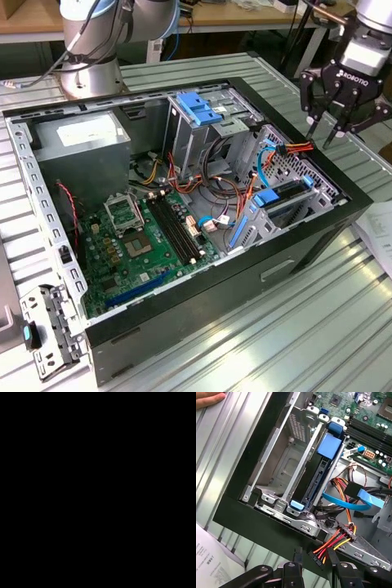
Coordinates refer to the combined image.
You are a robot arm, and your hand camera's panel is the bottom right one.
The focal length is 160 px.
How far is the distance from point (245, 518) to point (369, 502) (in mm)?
137

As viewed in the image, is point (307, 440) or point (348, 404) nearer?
point (307, 440)

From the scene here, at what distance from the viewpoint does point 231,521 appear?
19.3 cm

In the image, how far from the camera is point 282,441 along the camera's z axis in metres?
0.311

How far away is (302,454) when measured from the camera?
1.159ft

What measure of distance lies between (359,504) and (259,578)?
0.287 metres

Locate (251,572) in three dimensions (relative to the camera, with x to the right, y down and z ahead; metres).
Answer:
(-0.027, 0.052, 0.101)

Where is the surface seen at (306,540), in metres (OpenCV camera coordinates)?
(0.015, 0.058, 0.185)

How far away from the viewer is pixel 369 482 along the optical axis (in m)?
0.337

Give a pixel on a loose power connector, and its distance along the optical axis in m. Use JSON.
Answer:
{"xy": [335, 541], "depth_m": 0.179}

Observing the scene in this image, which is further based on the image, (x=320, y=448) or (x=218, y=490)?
(x=218, y=490)

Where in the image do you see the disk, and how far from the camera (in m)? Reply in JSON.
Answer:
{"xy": [315, 475], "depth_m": 0.202}

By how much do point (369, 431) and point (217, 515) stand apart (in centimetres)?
31.2

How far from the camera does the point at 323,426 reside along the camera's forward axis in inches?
7.92

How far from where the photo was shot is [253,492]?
19.3cm

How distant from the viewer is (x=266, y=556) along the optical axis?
36.8 centimetres

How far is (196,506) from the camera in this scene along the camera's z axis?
0.384 metres

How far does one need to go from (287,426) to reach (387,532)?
263 millimetres

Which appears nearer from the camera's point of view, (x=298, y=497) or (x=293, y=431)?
(x=298, y=497)
